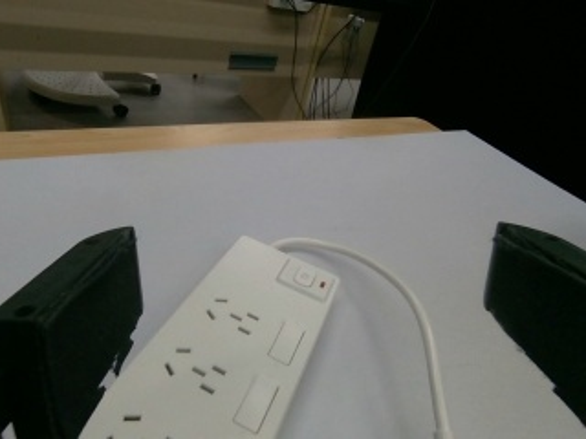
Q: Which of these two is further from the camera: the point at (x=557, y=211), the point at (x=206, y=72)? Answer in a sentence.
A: The point at (x=206, y=72) is the more distant one.
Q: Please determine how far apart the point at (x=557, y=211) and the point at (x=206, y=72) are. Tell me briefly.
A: About 1265 millimeters apart.
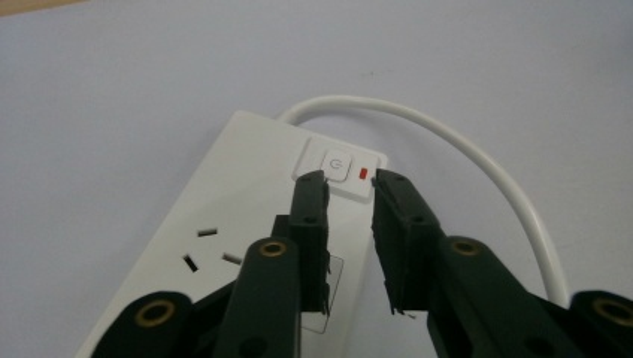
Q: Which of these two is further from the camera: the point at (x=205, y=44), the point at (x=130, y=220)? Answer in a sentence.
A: The point at (x=205, y=44) is the more distant one.
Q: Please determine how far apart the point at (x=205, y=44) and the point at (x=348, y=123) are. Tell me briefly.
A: About 124 millimeters apart.
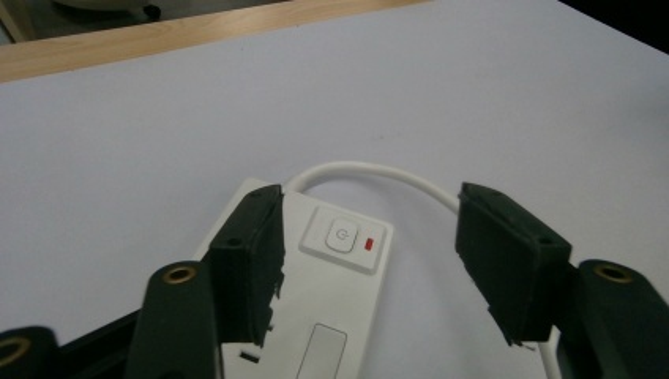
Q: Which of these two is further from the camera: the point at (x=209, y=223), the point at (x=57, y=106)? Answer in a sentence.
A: The point at (x=57, y=106) is the more distant one.
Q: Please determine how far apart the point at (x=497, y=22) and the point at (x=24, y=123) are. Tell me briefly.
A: About 472 millimeters apart.
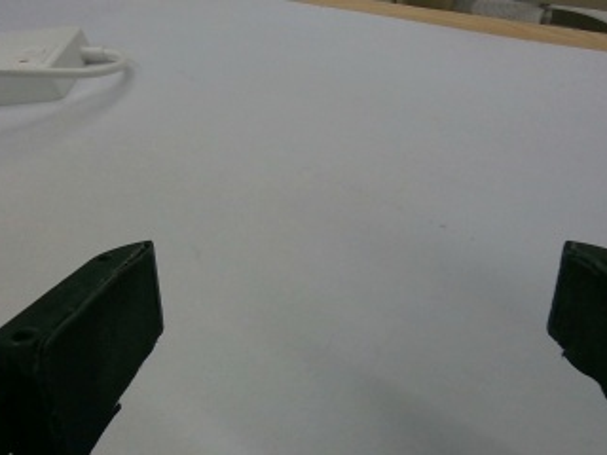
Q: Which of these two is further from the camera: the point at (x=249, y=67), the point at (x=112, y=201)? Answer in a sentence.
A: The point at (x=249, y=67) is the more distant one.
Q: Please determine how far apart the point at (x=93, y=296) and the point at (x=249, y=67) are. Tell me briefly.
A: About 293 millimeters apart.
